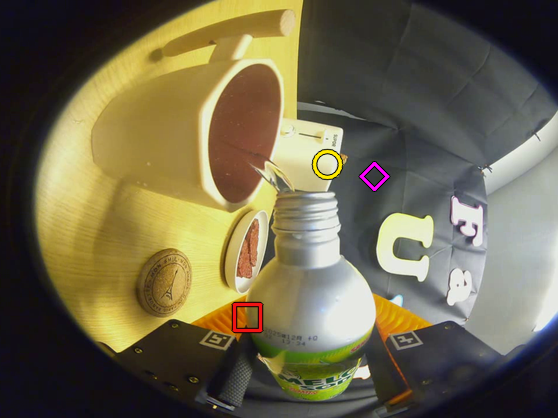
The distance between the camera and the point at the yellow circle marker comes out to 0.36 m.
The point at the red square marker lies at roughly 0.08 m from the camera.
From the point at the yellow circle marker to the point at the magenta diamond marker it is 0.52 m.
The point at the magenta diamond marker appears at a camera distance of 0.76 m.
